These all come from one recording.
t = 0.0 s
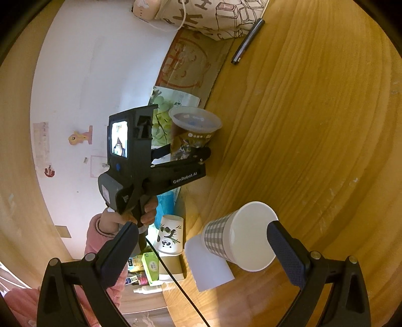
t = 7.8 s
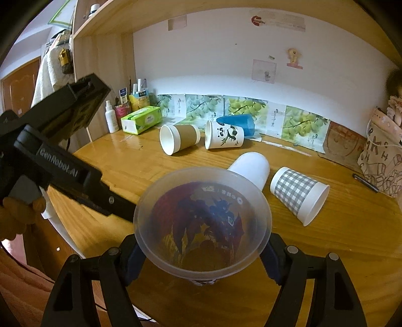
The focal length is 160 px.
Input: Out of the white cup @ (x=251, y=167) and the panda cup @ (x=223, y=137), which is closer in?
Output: The white cup.
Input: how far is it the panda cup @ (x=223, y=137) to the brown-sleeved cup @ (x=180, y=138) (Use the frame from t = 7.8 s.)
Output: 99 millimetres.
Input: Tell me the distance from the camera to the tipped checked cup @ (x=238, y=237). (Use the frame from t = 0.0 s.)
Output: 131 millimetres.
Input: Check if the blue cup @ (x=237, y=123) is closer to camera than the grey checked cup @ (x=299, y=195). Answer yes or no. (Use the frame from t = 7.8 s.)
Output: No.
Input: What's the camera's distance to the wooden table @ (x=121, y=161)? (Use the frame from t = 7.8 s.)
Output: 356 millimetres.
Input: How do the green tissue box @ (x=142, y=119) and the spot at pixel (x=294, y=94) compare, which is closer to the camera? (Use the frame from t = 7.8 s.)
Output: The spot at pixel (x=294, y=94).
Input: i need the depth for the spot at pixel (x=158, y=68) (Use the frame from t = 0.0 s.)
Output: 276 millimetres.
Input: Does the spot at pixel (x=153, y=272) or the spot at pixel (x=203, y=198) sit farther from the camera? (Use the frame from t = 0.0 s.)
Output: The spot at pixel (x=153, y=272).
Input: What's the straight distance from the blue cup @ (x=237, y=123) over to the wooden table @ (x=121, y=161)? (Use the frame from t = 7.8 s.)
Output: 320 millimetres.
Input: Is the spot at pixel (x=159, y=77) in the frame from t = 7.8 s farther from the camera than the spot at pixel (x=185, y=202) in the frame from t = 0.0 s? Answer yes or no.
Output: Yes.
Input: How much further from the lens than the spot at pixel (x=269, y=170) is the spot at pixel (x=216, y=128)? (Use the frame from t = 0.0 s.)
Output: 63 millimetres.
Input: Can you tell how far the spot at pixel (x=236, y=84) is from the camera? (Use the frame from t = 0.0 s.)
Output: 223 millimetres.
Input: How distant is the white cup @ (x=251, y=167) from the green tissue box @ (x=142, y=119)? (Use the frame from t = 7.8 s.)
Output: 408 millimetres.
